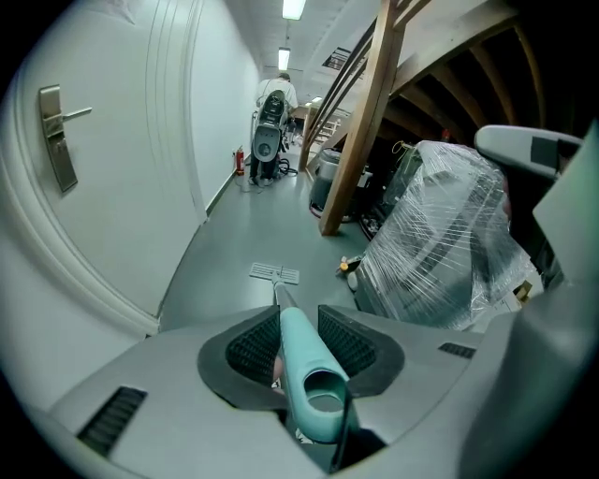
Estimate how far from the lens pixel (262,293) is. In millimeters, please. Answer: approx. 1047 mm
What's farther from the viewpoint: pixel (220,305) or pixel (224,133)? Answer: pixel (224,133)
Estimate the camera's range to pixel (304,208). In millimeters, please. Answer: approx. 2080 mm
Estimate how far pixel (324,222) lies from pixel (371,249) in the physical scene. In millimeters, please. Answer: approx. 729 mm
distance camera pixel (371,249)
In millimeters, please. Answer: approx. 968 mm
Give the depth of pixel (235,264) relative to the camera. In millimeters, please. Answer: approx. 1188 mm
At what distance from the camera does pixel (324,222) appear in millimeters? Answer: approx. 1603 mm
